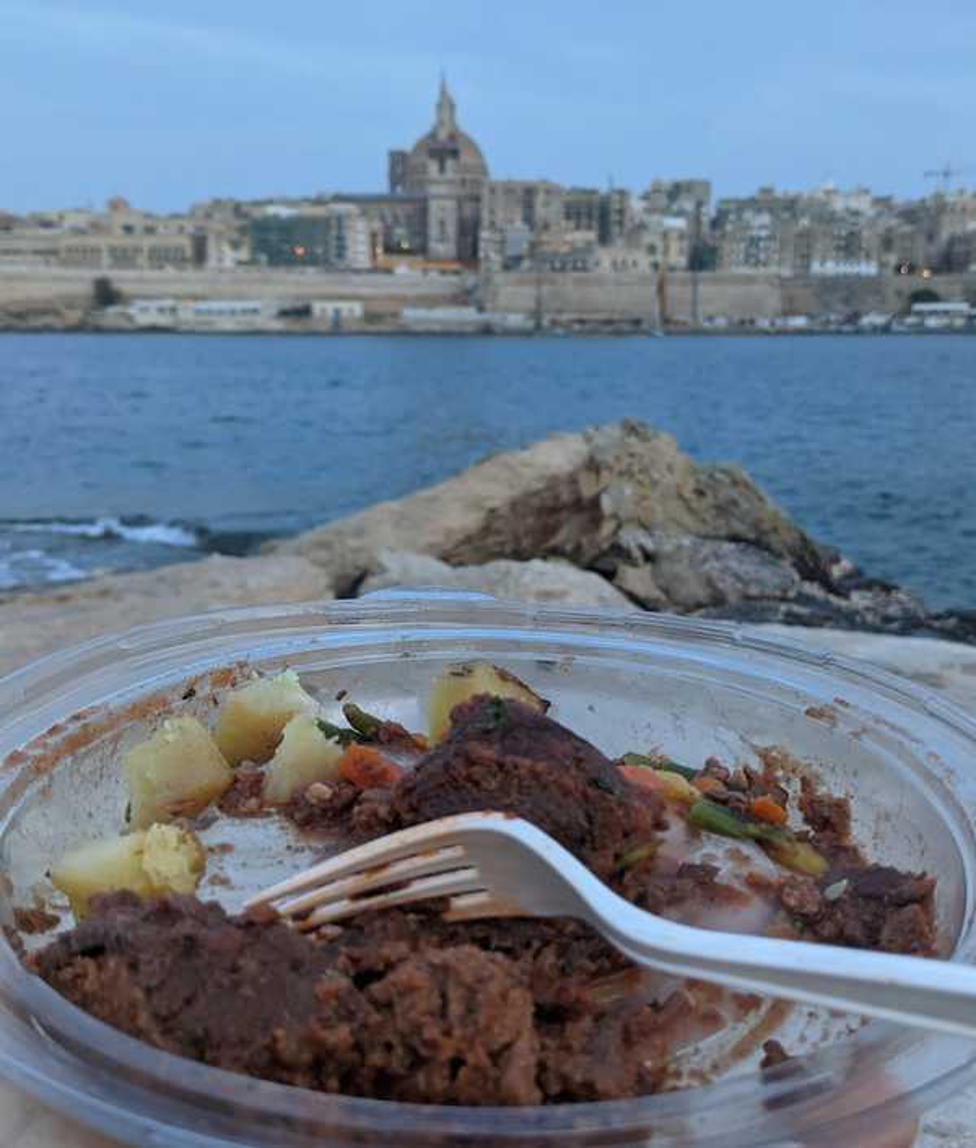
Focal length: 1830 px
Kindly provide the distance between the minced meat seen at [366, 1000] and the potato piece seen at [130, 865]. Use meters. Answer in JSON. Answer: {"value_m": 0.068}
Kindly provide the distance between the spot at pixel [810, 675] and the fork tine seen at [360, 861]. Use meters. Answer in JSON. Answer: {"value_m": 0.142}
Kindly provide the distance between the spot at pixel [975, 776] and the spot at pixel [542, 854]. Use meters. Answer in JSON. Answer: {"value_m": 0.107}
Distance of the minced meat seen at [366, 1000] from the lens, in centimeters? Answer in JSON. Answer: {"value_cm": 28.9}
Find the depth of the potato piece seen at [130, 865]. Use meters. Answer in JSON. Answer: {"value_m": 0.337}
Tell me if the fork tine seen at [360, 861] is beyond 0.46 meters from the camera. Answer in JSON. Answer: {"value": false}
